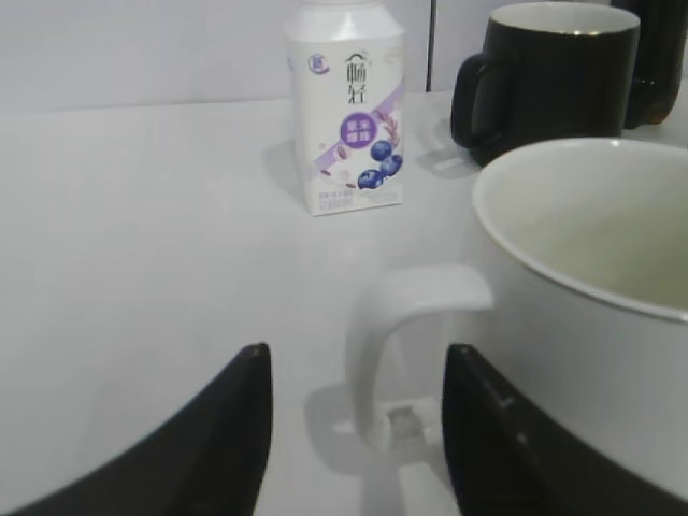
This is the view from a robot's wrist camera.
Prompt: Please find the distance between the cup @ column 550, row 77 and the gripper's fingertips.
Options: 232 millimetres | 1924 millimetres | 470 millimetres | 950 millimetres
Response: 232 millimetres

